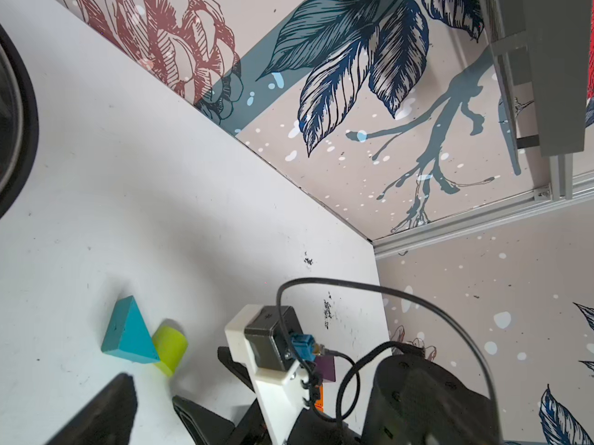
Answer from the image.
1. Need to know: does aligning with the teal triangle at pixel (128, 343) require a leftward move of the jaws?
yes
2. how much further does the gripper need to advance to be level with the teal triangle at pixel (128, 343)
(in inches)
about 4.5 inches
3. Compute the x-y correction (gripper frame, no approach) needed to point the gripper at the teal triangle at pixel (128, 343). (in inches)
4.4 inches to the left and 4.5 inches down
